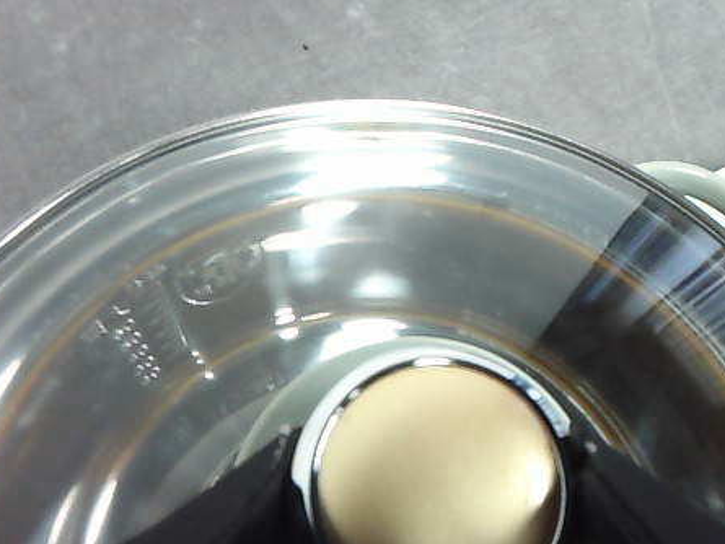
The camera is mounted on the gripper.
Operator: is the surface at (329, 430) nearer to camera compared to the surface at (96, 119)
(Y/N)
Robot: Y
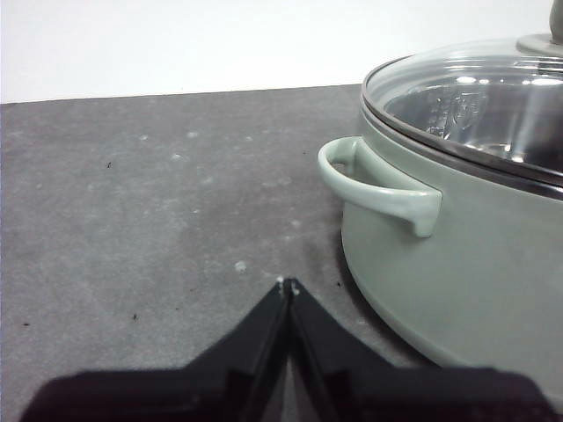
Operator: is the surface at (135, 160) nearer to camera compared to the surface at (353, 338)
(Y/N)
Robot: N
